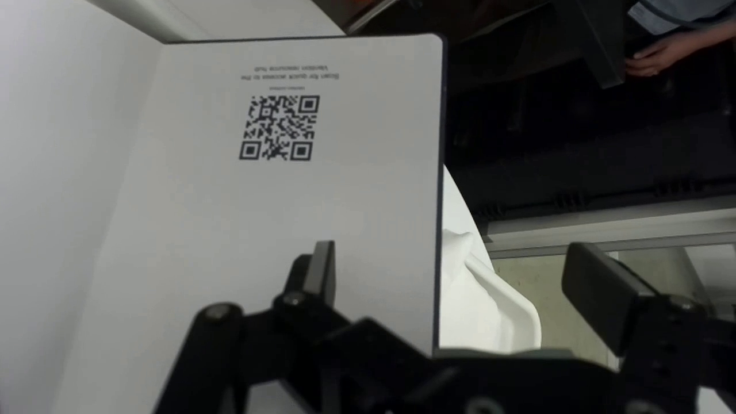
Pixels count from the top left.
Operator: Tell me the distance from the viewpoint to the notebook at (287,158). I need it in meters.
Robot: It's roughly 0.198 meters from the lens.
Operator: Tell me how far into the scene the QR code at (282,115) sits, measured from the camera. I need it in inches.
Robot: Its depth is about 8.1 inches.
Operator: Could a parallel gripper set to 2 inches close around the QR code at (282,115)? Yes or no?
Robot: yes
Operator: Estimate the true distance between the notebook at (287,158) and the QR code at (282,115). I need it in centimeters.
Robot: They're about 2.3 centimeters apart.
